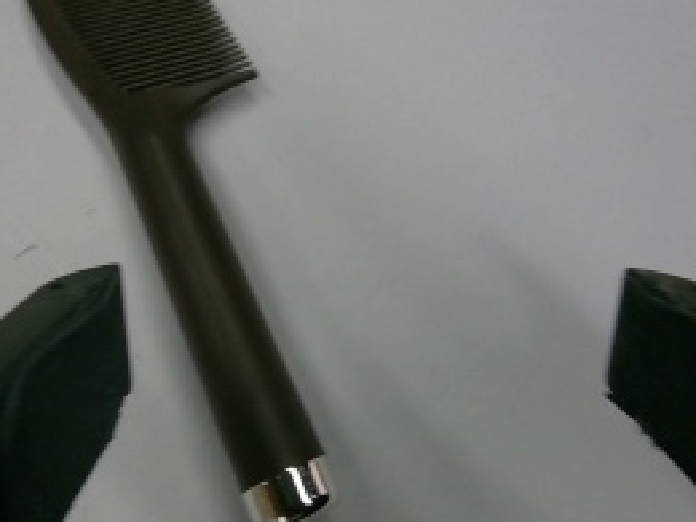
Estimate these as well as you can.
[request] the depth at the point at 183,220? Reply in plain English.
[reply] From the lens, the point at 183,220 is about 14.0 centimetres away.
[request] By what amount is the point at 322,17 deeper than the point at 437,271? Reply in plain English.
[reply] With the point at 437,271 set to zero depth, the point at 322,17 sits at 3.0 centimetres.
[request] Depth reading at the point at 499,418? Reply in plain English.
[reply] In camera coordinates, the point at 499,418 has a depth of 14.1 centimetres.
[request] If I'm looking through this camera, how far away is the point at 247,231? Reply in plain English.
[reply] Seen from the camera, the point at 247,231 lies at a depth of 15.4 centimetres.
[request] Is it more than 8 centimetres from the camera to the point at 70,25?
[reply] Yes
